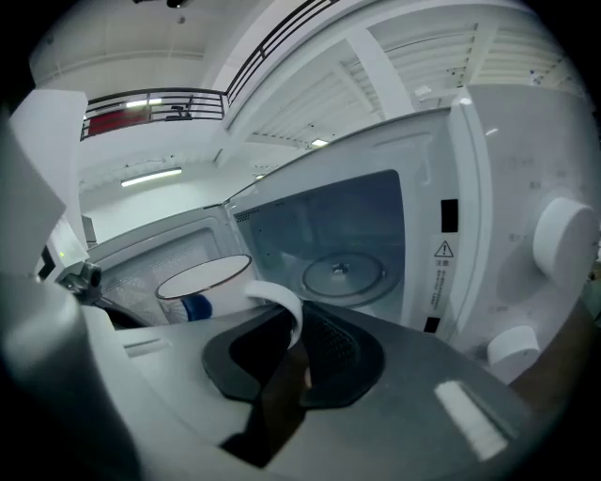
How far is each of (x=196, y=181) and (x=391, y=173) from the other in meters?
3.783

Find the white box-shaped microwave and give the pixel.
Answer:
(507,169)

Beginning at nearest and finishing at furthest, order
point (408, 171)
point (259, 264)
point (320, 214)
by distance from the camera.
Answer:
point (408, 171) → point (259, 264) → point (320, 214)

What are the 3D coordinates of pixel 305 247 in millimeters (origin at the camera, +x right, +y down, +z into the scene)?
(18, 30, 424)

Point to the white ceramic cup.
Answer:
(203, 281)

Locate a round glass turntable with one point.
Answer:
(343,273)

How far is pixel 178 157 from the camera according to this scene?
209.9 centimetres

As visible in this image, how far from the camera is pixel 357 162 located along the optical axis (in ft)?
0.302

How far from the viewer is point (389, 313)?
0.151 m

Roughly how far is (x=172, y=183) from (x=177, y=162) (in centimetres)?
47.4

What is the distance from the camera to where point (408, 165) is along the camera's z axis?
7.2 cm

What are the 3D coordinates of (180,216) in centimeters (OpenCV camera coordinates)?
(-19.5, -3.4, 19.2)

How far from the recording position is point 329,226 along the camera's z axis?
0.431 meters

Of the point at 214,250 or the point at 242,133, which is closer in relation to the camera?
the point at 214,250

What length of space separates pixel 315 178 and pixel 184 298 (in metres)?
0.138

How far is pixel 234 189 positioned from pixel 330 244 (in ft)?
12.068

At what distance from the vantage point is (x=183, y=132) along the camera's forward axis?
155.8 centimetres

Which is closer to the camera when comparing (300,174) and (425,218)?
(425,218)

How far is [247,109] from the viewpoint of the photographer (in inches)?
59.90

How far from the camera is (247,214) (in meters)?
0.281
